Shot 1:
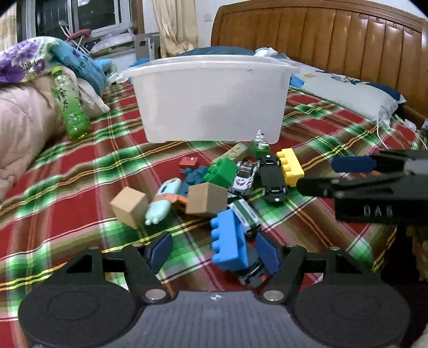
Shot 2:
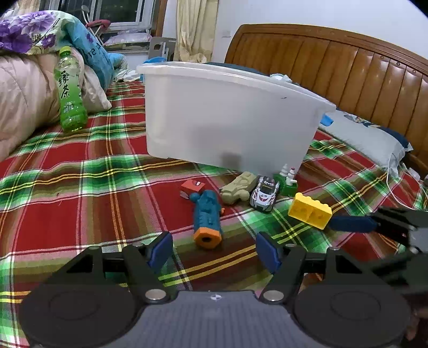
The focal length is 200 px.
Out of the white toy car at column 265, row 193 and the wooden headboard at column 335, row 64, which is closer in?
The white toy car at column 265, row 193 and the wooden headboard at column 335, row 64 differ in depth, and the closer of them is the white toy car.
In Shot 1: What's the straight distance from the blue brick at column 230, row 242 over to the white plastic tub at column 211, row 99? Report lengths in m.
The white plastic tub at column 211, row 99 lies at a distance from the blue brick at column 230, row 242 of about 0.219 meters.
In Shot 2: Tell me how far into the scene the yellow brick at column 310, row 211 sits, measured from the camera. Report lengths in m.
Along the camera's viewing axis, the yellow brick at column 310, row 211 is 0.201 meters out.
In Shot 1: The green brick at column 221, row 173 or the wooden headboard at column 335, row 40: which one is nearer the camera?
Of the green brick at column 221, row 173 and the wooden headboard at column 335, row 40, the camera is closer to the green brick.
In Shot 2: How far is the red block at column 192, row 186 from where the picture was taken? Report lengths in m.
Measured from the camera, the red block at column 192, row 186 is 0.207 meters away.
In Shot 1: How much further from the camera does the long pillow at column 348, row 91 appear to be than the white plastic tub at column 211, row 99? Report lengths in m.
The depth of the long pillow at column 348, row 91 minus the depth of the white plastic tub at column 211, row 99 comes out to 0.220 meters.
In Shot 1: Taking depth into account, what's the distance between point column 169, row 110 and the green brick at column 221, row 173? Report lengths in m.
Going straight from point column 169, row 110 to the green brick at column 221, row 173 covers 0.156 meters.
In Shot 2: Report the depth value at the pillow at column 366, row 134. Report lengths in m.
The pillow at column 366, row 134 appears at a camera distance of 0.497 meters.
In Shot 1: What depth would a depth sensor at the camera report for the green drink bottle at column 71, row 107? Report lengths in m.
In camera coordinates, the green drink bottle at column 71, row 107 has a depth of 0.349 meters.
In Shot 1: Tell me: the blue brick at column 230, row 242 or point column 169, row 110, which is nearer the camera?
The blue brick at column 230, row 242 and point column 169, row 110 differ in depth, and the closer of them is the blue brick at column 230, row 242.
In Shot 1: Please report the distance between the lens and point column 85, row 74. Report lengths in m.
From where the picture was taken, point column 85, row 74 is about 0.447 meters away.
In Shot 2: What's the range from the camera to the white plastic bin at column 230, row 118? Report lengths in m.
The white plastic bin at column 230, row 118 is at a depth of 0.240 meters.
